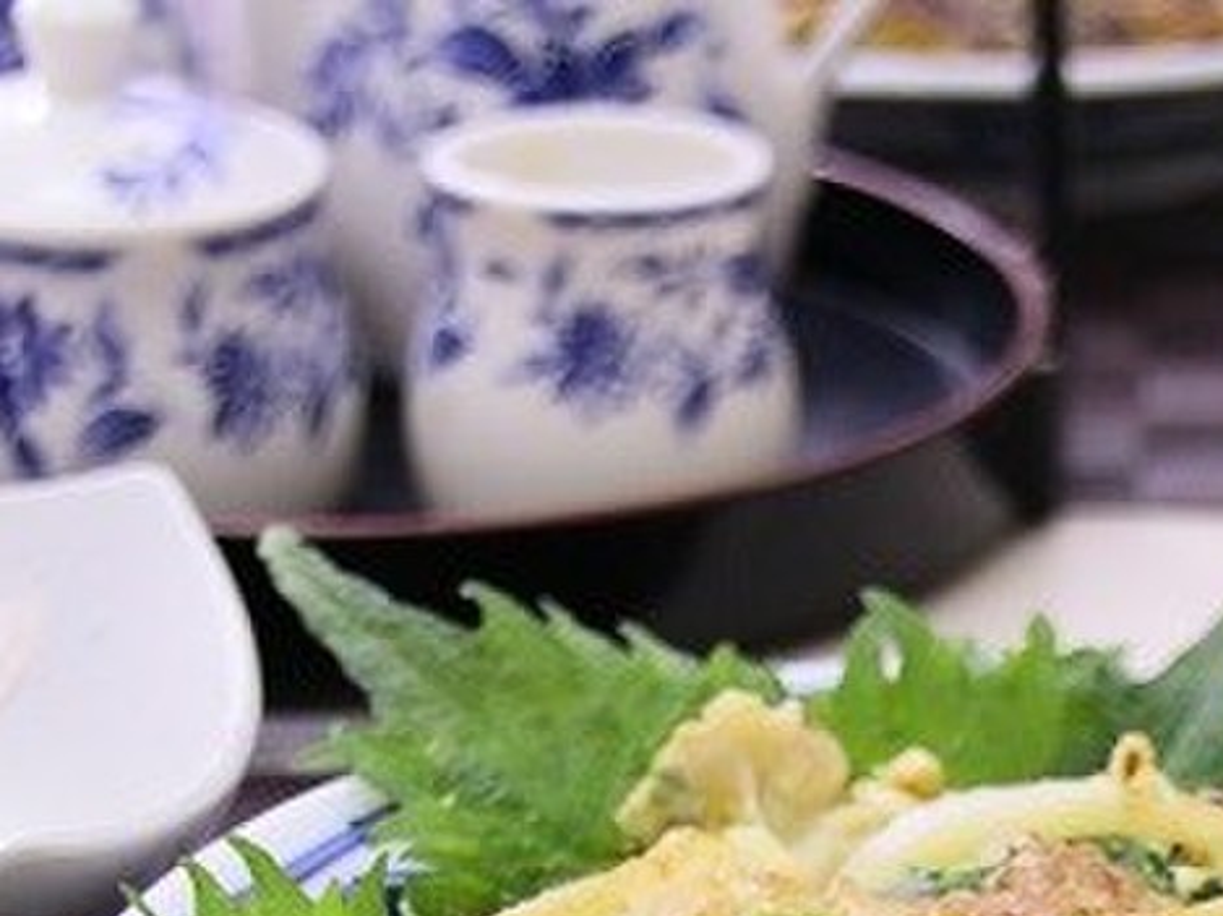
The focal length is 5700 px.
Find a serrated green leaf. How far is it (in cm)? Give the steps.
Pixel: (496, 729)
Edges: (262, 557), (632, 781)
Span in pixels = sqrt((632 - 262)^2 + (781 - 557)^2) = 433 px
True span: about 5.2 cm
Distance from the camera = focal length * true span / span in pixels = 5700 * 5.2 / 433 = 68.5 cm
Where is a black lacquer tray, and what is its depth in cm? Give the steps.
Pixel: (791, 531)
Edges: (267, 664), (1049, 335)
Span in pixels = sqrt((1049 - 267)^2 + (664 - 335)^2) = 848 px
True span: about 12.4 cm
Distance from the camera = focal length * true span / span in pixels = 5700 * 12.4 / 848 = 83.3 cm
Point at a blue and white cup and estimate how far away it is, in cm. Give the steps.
Pixel: (598, 317)
Edges: (556, 510), (640, 113)
Span in pixels = sqrt((640 - 556)^2 + (510 - 113)^2) = 406 px
True span: about 5.8 cm
Distance from the camera = focal length * true span / span in pixels = 5700 * 5.8 / 406 = 81.4 cm
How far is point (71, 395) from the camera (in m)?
0.804
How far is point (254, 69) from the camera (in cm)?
90.0
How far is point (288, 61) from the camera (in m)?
0.894
